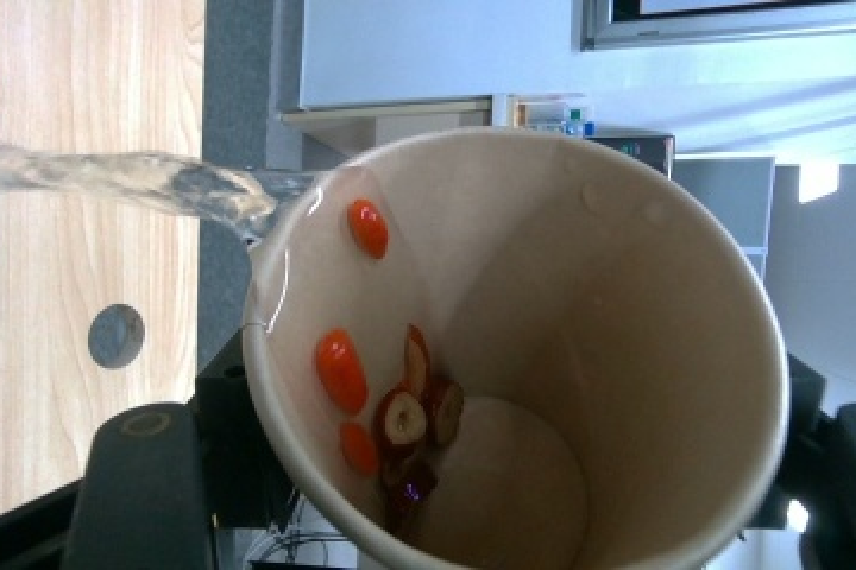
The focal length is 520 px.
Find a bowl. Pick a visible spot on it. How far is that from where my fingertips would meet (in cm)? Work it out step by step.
Where the fingertips would meet: pixel (479, 315), depth ≈ 11.2 cm
Bowl: pixel (571, 279), depth ≈ 11.5 cm
Ahead = object depth − fingertip depth = 11.5 − 11.2 = 0.3 cm
Right of the fingertips ≈ 2.1 cm
Down from the fingertips ≈ -0.8 cm
Distance = √(ahead² + right² + down²) = √(0.3² + 2.1² + (-0.8)²) = 2.3 cm
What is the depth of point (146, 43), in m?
0.407
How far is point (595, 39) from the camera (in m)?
1.340
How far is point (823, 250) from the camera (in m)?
2.269
